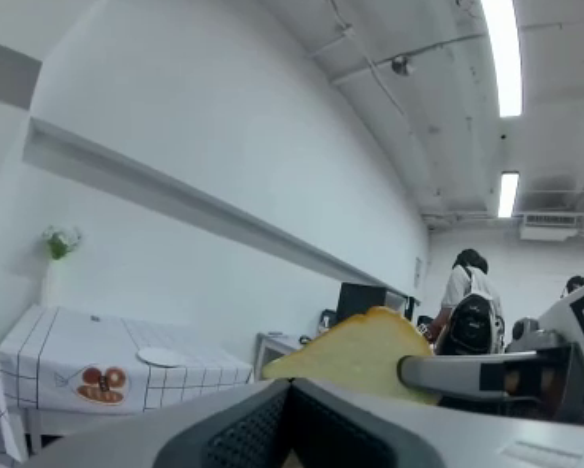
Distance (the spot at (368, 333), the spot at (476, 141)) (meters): 3.5
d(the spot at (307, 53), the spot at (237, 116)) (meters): 1.2
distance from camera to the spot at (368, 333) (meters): 0.2
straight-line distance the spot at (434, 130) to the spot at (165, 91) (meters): 2.8
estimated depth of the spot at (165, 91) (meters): 1.0
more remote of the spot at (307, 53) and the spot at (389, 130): spot at (389, 130)
